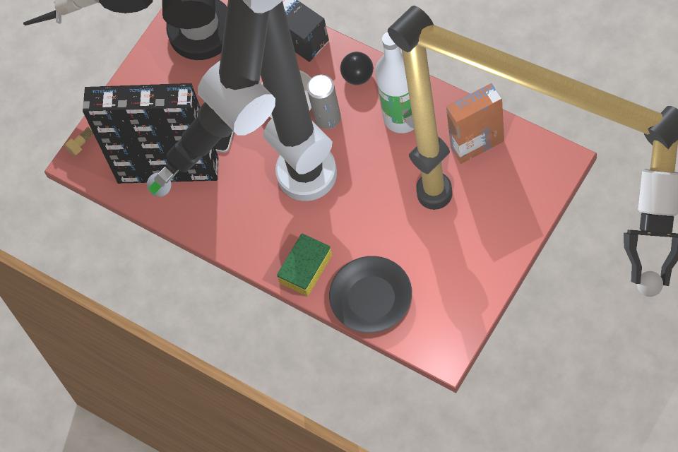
More than 6 feet between the camera and pixel (520, 107)?
[A] Yes
[B] No
A
Is the plate at (370, 294) farther from the camera than the ball at (650, 284)?
[A] No
[B] Yes
B
Of pixel (51, 373) and pixel (298, 120), which has the smaller depth?
[A] pixel (298, 120)
[B] pixel (51, 373)
A
Is it the case that pixel (513, 106) lies farther from the camera than pixel (316, 241)?
[A] Yes
[B] No
A
Could you work out the distance between the can at (323, 102) and pixel (612, 177)?
[A] 7.0 feet
[B] 3.9 feet
B
For this image, is the can at (323, 102) less than 30 feet away from the camera?
[A] No
[B] Yes
B
nearer the camera? the box at (475, 123) or pixel (38, 1)
[A] pixel (38, 1)
[B] the box at (475, 123)
B
